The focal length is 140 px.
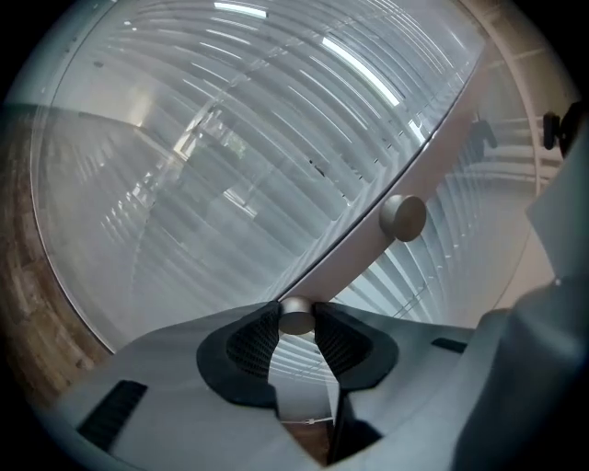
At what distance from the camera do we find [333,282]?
0.337ft

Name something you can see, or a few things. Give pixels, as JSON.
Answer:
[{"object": "round metal knob", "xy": [297, 316]}]

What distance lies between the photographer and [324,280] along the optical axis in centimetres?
10.2

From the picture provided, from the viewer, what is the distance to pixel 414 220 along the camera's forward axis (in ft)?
0.25

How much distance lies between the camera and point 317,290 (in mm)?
104

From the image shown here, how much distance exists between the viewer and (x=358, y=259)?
9.9cm

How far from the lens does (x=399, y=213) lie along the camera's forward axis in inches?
3.00

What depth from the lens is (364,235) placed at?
9.6 centimetres

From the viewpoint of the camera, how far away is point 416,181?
0.08 m

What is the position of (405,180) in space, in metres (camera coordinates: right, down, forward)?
(0.081, -0.040, 0.083)
